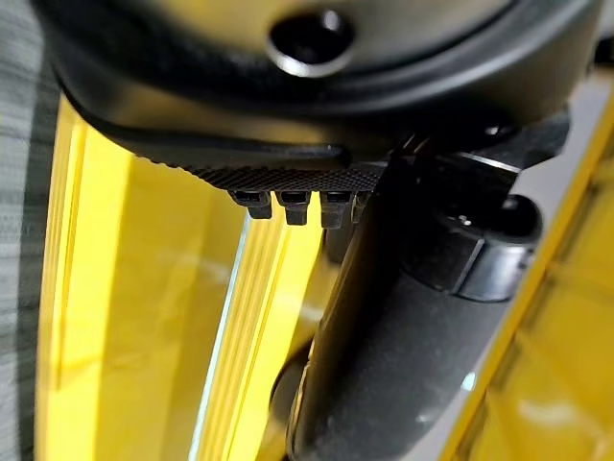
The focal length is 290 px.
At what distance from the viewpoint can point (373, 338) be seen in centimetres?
6.8

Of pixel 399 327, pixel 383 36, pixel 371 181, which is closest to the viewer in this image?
pixel 383 36

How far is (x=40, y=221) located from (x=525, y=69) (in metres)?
0.842

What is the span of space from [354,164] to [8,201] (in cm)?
78.4

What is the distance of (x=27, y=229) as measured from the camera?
59.4cm

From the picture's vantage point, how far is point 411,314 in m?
0.064

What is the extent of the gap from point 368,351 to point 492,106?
0.184ft

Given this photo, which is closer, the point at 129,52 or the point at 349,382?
the point at 129,52

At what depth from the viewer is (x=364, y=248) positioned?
0.216 ft

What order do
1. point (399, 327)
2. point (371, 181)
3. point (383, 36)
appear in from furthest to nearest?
1. point (371, 181)
2. point (399, 327)
3. point (383, 36)

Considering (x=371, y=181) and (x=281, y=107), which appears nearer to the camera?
(x=281, y=107)

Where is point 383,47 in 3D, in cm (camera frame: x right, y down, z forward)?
(0.9, -3.0, 4.4)

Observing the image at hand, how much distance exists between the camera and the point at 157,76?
0.157 feet

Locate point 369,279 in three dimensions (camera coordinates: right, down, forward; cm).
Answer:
(1.1, 0.8, 6.5)

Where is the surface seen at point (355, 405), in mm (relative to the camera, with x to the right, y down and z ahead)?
(9, 42, 76)

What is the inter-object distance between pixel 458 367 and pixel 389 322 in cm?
2.0

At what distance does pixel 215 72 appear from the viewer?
4.8 cm

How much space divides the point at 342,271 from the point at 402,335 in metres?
0.021

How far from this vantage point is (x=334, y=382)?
7.7 centimetres

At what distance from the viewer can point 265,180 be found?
94mm

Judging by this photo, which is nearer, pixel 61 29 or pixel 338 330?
pixel 61 29

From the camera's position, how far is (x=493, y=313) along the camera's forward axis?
62 millimetres
